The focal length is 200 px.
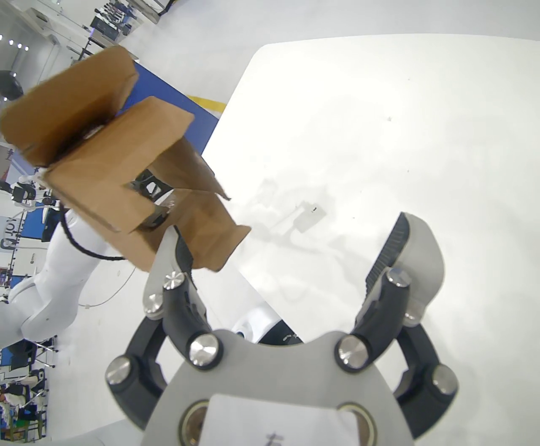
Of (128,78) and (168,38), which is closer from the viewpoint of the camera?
(128,78)

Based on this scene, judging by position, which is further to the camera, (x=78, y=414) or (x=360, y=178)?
(x=78, y=414)

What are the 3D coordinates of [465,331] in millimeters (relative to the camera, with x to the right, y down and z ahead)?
(233, 145, 238)

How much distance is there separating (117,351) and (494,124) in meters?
3.233

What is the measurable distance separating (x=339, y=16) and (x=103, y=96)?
191.9 cm

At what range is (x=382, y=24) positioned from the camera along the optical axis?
1160 mm

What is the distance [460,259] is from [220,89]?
93.16 inches

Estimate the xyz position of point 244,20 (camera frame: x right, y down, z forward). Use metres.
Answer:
(-0.356, -2.147, 2.141)

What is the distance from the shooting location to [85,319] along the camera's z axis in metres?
2.861

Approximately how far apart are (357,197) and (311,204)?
85 millimetres

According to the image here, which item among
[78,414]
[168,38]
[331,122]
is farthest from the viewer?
[168,38]

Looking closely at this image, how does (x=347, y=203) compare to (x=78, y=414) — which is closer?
(x=347, y=203)

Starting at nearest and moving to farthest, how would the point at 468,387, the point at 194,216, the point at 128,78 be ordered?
the point at 128,78 → the point at 194,216 → the point at 468,387

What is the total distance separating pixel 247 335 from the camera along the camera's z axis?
736 millimetres

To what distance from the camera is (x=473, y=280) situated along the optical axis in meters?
0.246

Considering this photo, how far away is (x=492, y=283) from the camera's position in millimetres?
235

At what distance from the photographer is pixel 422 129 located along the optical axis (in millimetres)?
322

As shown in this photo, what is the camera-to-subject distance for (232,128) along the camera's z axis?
618 mm

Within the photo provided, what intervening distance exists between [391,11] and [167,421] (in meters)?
1.839

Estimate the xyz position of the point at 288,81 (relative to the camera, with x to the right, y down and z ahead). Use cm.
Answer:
(3.3, -34.8, 52.5)

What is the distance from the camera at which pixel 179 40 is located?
3243 mm

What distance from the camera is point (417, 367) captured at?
2.67 inches

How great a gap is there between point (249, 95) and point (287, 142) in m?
0.257
